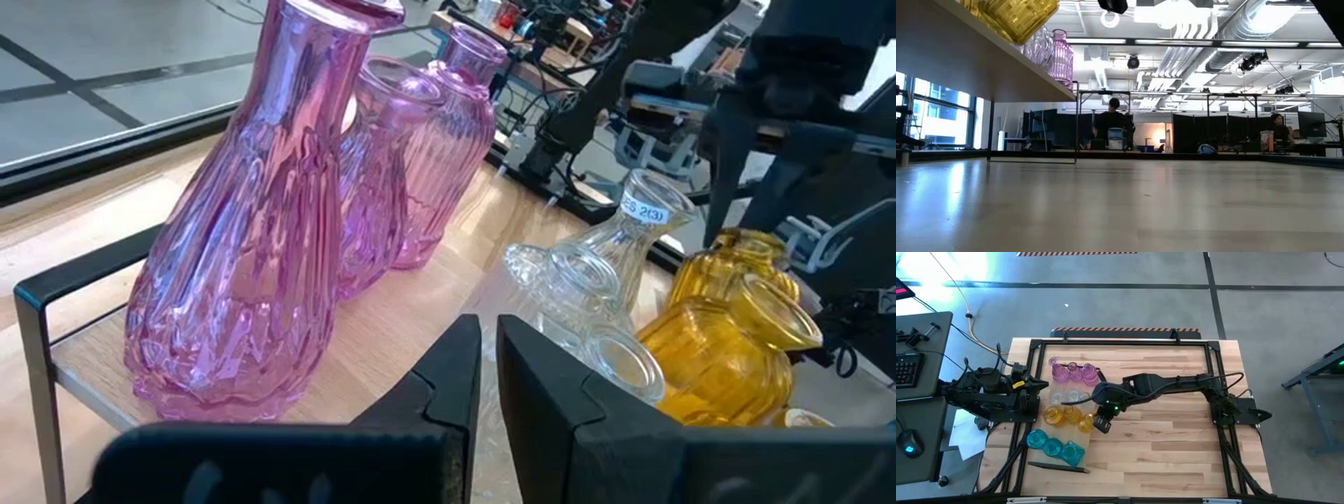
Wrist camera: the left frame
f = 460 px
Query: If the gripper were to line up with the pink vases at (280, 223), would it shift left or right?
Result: From what I can see, left.
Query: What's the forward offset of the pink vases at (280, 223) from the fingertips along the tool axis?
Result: 2.5 cm forward.
